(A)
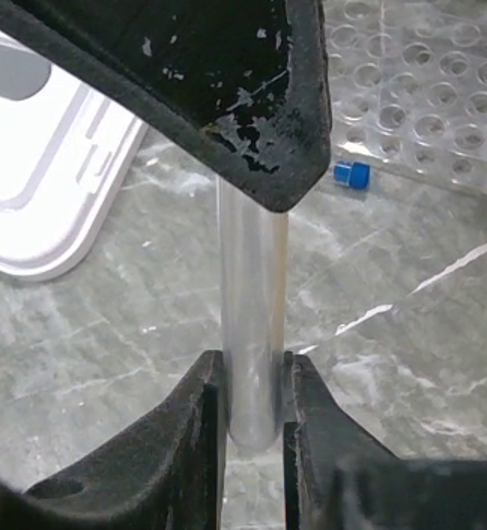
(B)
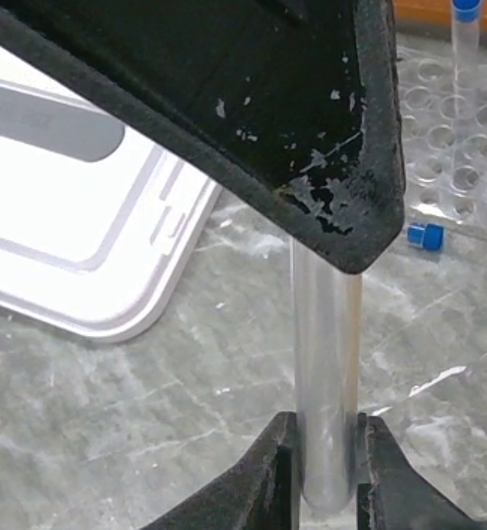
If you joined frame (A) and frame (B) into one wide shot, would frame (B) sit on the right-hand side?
no
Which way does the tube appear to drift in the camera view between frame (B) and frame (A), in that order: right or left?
left
